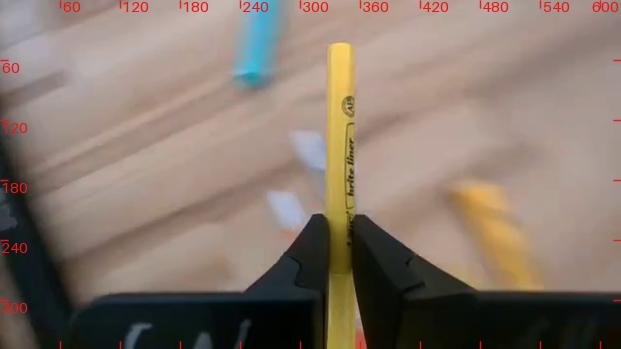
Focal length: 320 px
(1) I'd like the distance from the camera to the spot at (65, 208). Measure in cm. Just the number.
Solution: 22
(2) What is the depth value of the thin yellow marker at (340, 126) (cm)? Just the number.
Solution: 10
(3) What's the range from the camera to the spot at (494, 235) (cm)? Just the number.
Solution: 21
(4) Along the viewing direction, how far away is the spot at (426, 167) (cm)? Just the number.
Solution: 22
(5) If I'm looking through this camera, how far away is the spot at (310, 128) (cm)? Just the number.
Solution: 23
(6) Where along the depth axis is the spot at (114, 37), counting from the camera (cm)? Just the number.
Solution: 24
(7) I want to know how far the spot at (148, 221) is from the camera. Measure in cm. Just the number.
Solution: 22
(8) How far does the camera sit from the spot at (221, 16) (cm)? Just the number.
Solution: 24
